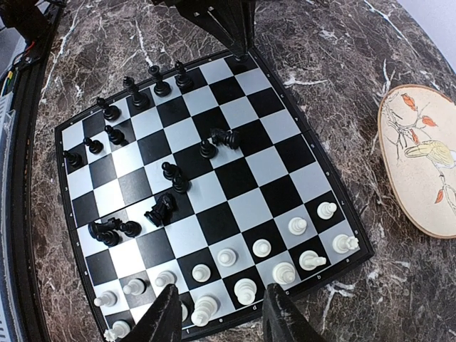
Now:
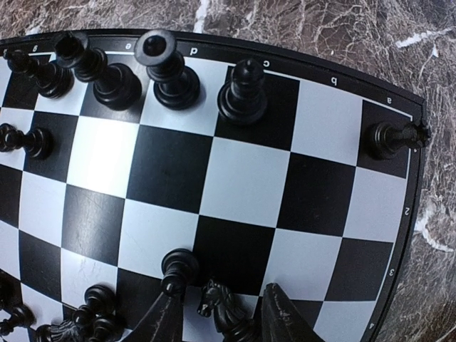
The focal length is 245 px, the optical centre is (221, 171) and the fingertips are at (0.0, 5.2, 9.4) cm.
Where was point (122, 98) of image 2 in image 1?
[144, 103]
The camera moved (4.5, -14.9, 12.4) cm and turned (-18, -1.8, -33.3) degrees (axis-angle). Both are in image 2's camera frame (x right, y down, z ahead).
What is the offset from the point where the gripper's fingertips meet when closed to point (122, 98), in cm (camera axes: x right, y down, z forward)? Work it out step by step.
Match in image 1: (144, 103)
Lens distortion: too large to triangulate
Estimated depth ≈ 9.2 cm
Right of the camera ≈ -4.1 cm
Down from the camera ≈ -3.0 cm
Offset = (right, down, depth) - fingertips = (-4.1, -3.0, 9.2) - (0.0, 5.2, 9.4) = (-4.1, -8.2, -0.2) cm
Would the fingertips close on that exact spot? no
